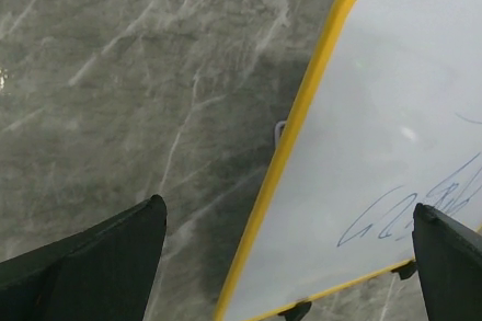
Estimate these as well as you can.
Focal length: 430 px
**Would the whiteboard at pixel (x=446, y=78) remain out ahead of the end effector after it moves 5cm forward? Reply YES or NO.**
YES

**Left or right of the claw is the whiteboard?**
Right

